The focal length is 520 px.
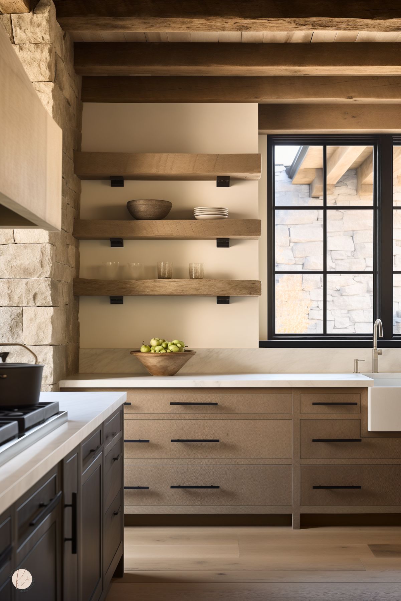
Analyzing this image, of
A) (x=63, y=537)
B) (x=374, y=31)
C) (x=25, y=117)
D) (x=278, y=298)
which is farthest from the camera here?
(x=278, y=298)

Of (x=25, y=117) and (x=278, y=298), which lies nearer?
(x=25, y=117)

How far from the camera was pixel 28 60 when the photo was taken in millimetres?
2896

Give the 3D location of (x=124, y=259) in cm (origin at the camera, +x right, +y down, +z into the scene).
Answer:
(-53, -29, 361)

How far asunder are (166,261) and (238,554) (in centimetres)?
190

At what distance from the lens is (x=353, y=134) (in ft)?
12.5

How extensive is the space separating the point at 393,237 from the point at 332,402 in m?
1.47

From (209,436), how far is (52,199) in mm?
1935

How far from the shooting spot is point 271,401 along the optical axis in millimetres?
3031

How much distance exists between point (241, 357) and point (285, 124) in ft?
5.59

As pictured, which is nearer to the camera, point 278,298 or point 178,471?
point 178,471

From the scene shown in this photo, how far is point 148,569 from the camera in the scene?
2506 millimetres

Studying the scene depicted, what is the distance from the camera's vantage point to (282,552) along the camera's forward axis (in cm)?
271

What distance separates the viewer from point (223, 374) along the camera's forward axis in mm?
3369

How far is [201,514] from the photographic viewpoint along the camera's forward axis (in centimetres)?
310

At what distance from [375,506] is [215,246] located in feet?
6.27

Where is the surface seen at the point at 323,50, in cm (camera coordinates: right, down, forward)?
(81, -163, 338)

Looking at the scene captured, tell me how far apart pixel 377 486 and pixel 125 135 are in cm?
280

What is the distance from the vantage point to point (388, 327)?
3.76 m

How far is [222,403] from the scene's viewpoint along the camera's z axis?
304cm

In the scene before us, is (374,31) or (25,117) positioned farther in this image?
(374,31)

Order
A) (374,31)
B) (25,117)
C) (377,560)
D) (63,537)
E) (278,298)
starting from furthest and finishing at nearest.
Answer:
(278,298) → (374,31) → (377,560) → (63,537) → (25,117)

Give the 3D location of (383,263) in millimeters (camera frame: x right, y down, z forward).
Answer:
(1335, -273, 3770)
